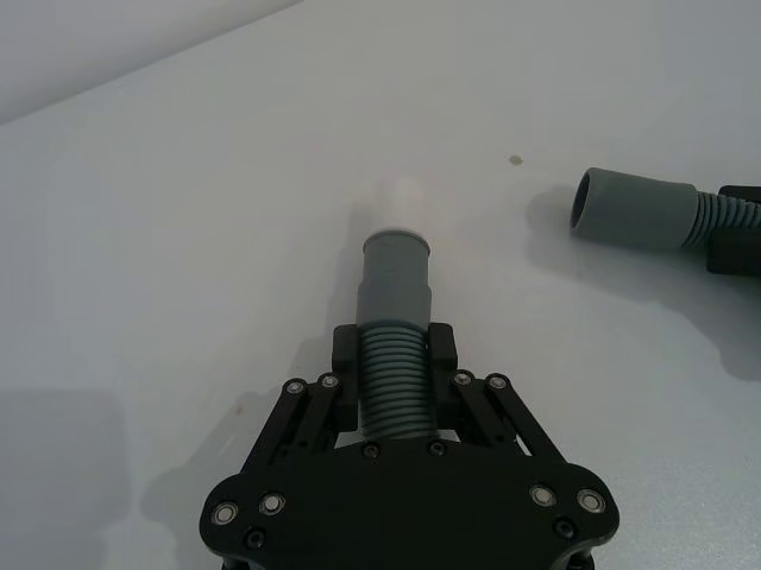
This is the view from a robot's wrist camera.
The narrower smooth collar is at a depth of 0.15 metres.
Width-wise, the narrower smooth collar comes in at 0.02 metres.
